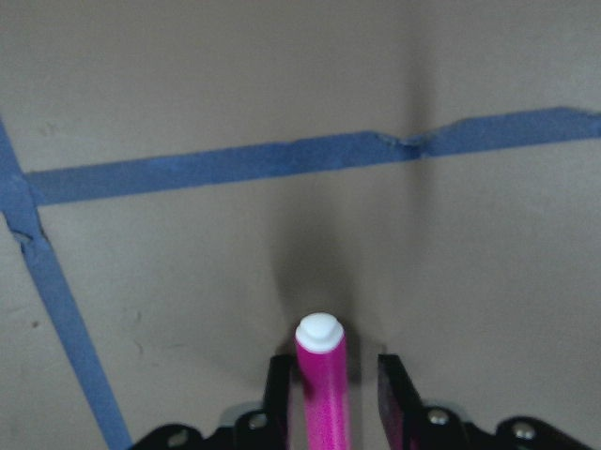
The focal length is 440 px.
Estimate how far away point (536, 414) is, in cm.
17.0
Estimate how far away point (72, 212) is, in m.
0.127
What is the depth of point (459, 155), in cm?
12.3
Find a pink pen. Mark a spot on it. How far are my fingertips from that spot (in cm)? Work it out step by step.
Where the fingertips would meet: pixel (334, 382), depth ≈ 16.0 cm
Pink pen: pixel (320, 339), depth ≈ 13.5 cm
Forward = object depth − fingertip depth = 13.5 − 16.0 = -2.5 cm
Right of the fingertips ≈ -0.6 cm
Down from the fingertips ≈ -2.2 cm
Total distance = √(forward² + right² + down²) = √((-2.5)² + (-0.6)² + (-2.2)²) = 3.4 cm
